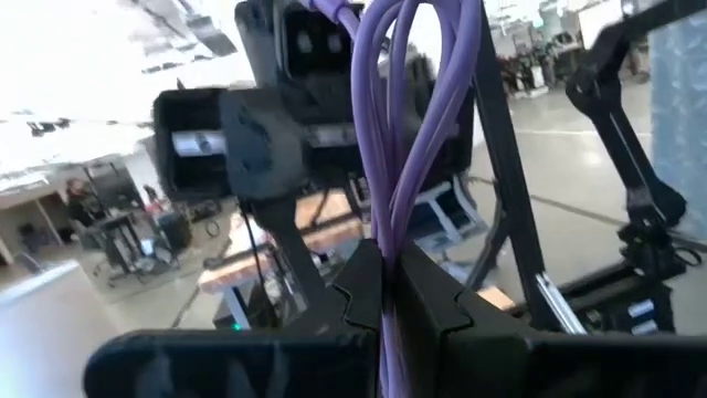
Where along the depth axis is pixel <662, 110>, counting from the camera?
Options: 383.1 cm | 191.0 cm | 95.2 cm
191.0 cm
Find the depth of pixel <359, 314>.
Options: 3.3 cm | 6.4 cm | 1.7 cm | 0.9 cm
6.4 cm
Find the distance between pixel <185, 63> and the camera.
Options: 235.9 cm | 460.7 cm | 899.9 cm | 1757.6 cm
460.7 cm
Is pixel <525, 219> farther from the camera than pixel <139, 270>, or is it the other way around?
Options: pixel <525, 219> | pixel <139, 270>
pixel <139, 270>
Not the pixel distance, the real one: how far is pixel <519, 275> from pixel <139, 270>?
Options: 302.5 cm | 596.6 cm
596.6 cm
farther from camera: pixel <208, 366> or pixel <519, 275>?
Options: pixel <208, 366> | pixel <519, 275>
pixel <519, 275>
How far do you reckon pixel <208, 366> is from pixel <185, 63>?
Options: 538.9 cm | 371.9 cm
538.9 cm
